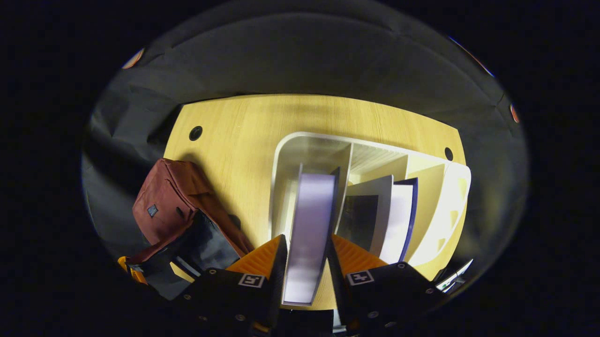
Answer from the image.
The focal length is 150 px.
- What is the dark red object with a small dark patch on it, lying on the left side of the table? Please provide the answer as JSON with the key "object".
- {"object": "bag"}
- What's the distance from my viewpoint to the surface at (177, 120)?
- 385 mm.
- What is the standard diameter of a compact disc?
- A standard compact disc is 12 centimetres in diameter.
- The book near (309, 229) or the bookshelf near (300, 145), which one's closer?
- The book.
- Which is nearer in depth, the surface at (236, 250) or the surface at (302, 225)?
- The surface at (302, 225).
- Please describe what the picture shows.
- A wide-angle view from a gripper shows a light wooden table holding a cream slotted organiser with books or folders in it and a dark red bag to the left, against dark surroundings.
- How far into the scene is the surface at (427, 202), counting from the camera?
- 188 mm.
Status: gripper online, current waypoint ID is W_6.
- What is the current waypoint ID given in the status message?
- The current waypoint ID is W_6.
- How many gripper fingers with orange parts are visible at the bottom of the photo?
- There are two gripper fingers with orange parts.
